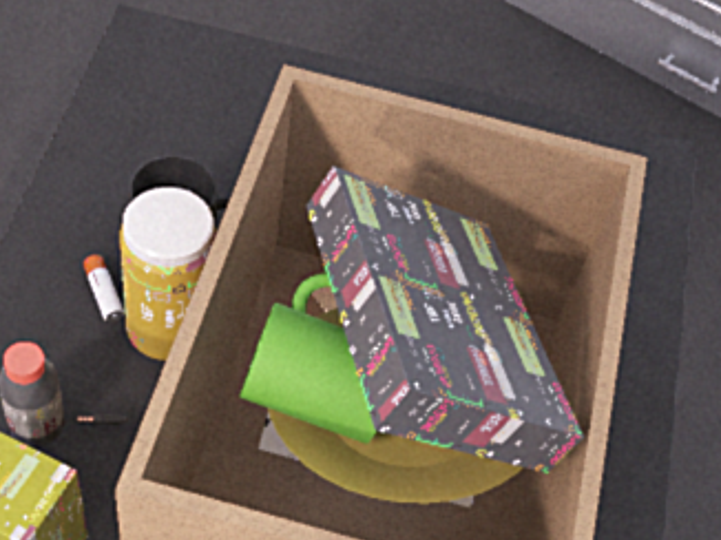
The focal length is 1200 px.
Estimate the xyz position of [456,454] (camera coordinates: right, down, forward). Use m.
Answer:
(0.070, 0.134, 0.863)

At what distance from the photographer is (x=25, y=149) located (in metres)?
1.99

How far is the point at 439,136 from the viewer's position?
3.238 ft

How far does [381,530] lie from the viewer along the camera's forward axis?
0.98 m

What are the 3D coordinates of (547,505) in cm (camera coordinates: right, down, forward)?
(14.1, 17.7, 89.4)

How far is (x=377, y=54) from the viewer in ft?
7.30

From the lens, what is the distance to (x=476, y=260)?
0.90 meters

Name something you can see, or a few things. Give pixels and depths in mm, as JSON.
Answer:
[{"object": "mug", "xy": [308, 370], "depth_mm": 816}, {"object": "jar", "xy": [162, 264], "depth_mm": 944}]

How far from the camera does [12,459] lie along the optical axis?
33.59 inches

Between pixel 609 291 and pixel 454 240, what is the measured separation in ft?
0.39

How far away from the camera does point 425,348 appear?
2.518ft

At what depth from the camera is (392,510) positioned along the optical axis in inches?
39.13
